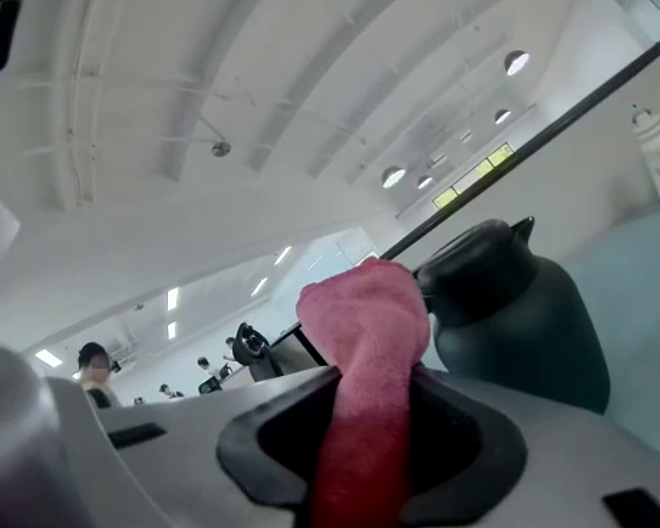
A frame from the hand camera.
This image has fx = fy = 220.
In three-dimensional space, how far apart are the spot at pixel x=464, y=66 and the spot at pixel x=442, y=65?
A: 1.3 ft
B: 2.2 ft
B
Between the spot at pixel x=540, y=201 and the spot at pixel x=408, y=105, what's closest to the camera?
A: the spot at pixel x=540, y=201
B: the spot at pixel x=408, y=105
A
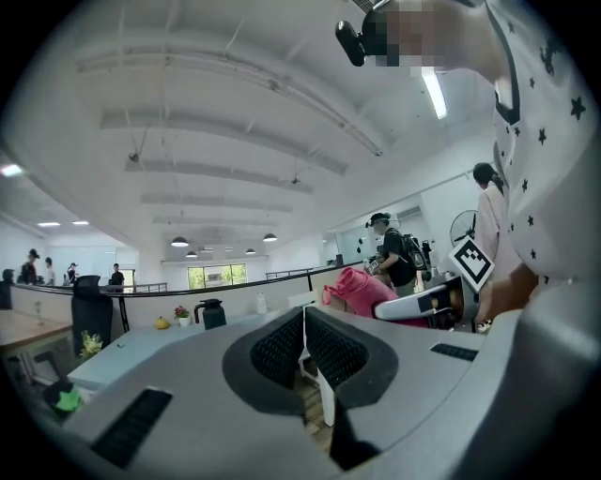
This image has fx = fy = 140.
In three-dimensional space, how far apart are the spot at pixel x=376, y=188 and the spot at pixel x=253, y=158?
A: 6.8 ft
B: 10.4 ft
B
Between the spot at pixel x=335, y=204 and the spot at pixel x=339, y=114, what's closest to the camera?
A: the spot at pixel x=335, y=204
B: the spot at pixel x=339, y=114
B
